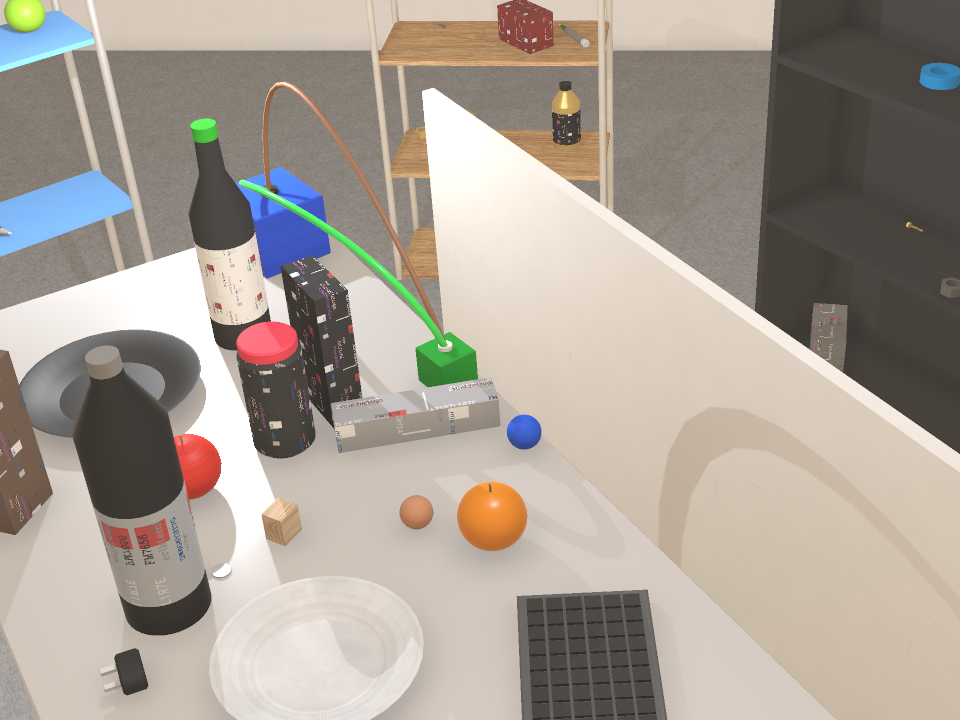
which one is more distant the box at [415, 414] or the plate at [317, 652] box
From where this photo was taken, how far away is the coin at [221, 570]? Give it in feet. Number only. 4.7
Is the point at [226, 478] farther from the camera than the point at [932, 298], or is it the other way around? point at [932, 298]
